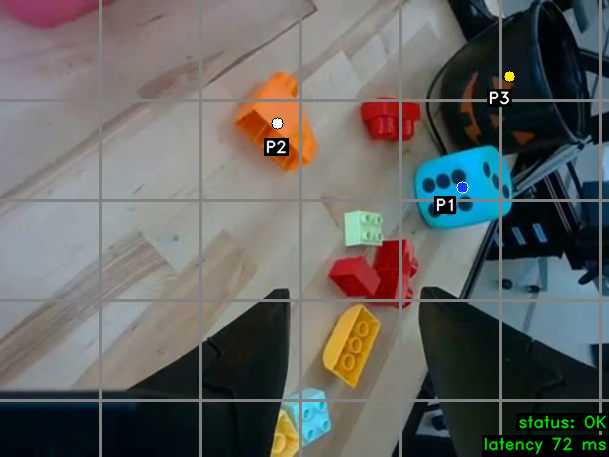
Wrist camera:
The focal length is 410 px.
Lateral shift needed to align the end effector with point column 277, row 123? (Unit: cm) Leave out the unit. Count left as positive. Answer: +4.5
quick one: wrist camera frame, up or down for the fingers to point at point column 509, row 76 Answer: up
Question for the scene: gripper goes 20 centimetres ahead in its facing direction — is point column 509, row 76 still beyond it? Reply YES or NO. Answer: YES
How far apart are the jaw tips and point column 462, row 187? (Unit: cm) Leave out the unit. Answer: 35.9
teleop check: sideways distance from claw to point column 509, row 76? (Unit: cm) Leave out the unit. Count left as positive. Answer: -19.7
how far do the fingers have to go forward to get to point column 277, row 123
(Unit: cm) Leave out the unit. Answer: 22.7
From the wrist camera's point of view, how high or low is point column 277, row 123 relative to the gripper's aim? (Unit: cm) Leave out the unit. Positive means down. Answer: -2.6
